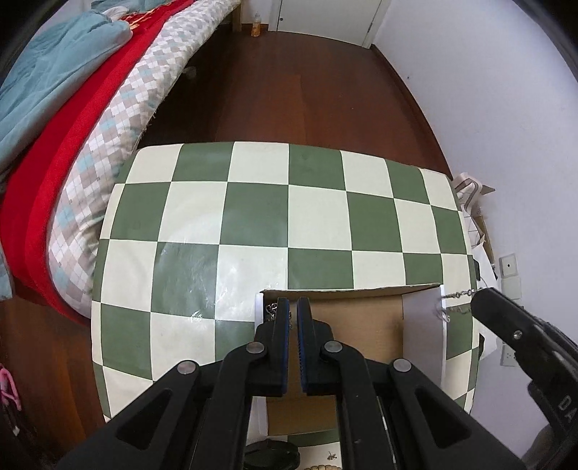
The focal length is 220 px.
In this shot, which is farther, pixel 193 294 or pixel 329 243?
pixel 329 243

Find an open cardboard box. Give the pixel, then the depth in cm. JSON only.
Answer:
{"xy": [354, 325], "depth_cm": 22.3}

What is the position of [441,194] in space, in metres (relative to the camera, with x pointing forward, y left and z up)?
(0.305, -0.255, 0.086)

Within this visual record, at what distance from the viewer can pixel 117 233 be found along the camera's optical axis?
0.686 ft

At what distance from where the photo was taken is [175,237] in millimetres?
221

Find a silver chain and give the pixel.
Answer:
[271,308]

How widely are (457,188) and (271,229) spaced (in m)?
0.65

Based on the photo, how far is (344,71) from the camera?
108.1cm

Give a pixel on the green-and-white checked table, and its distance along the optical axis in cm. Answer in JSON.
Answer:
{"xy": [260, 217], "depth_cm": 24.2}

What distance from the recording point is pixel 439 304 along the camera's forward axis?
6.93 inches

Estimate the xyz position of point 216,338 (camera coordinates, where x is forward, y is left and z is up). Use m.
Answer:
(0.199, 0.075, -0.093)

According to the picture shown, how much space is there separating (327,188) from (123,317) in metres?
0.29

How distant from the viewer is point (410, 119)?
104.1cm

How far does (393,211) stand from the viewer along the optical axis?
274 millimetres

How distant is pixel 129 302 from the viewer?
192mm

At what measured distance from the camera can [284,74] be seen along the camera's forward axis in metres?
0.97

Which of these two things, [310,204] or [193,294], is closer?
[193,294]

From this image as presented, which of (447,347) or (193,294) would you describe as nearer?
(193,294)

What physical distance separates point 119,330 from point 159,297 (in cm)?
7.0

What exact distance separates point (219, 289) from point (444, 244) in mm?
312
